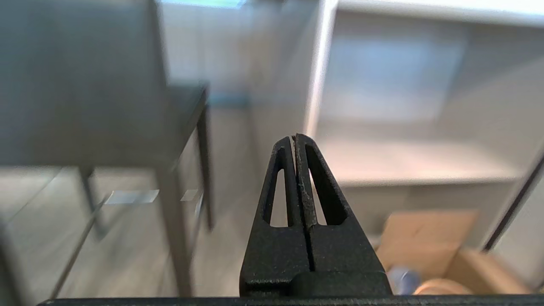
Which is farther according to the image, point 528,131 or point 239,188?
point 239,188

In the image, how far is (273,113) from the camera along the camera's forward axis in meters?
0.921

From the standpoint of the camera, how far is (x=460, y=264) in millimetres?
768

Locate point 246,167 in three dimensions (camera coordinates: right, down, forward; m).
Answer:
(-0.148, 0.077, 1.478)

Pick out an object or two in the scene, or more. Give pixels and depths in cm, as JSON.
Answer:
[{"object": "stool", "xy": [85, 85], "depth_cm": 36.0}]

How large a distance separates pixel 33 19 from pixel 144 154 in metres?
0.205

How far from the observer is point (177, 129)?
17.21 inches

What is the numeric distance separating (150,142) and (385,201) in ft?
3.099

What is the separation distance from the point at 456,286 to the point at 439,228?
0.490 feet

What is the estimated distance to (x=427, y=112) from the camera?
3.113 ft

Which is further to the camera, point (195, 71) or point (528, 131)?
point (195, 71)

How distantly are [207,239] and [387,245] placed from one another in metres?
0.636

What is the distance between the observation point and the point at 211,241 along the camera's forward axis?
1024mm

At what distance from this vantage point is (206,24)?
2.047 metres

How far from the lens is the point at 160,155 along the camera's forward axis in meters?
0.425

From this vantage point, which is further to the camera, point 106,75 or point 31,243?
point 31,243

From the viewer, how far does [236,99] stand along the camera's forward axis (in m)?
2.360

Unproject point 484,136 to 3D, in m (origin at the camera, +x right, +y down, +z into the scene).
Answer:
(0.613, -0.048, 0.792)
